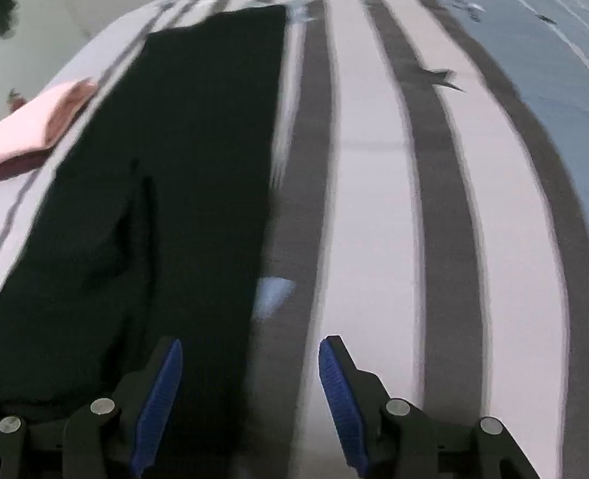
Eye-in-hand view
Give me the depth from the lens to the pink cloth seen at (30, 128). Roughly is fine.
Around 36 cm

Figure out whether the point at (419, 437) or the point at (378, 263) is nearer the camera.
The point at (419, 437)

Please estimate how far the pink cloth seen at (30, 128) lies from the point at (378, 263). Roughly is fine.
Around 51 cm

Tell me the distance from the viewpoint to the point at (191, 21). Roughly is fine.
Around 54 cm

